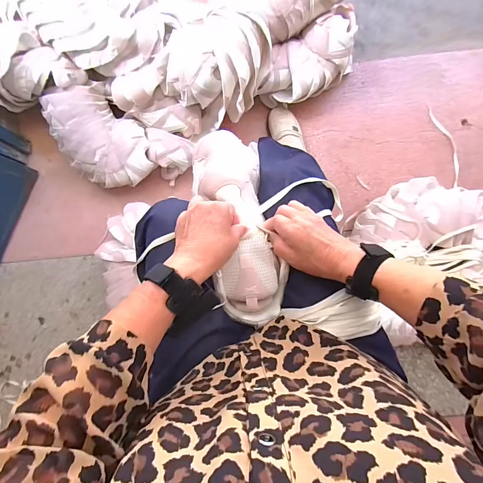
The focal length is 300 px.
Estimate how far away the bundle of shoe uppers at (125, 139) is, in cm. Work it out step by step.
Endpoints: (40, 97), (173, 181)
Physical size ≈ 42.3 cm
Size in pixels = √((173 − 40)² + (181 − 97)²) = 157 px
Distance = focal length × physical size ÷ size in pixels = 300 × 42.3 ÷ 157 = 80.8 cm
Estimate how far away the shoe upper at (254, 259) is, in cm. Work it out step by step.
Endpoints: (214, 131), (263, 325)
Physical size ≈ 30.6 cm
Size in pixels = √((263 − 214)² + (325 − 131)²) = 200 px
Distance = focal length × physical size ÷ size in pixels = 300 × 30.6 ÷ 200 = 45.9 cm
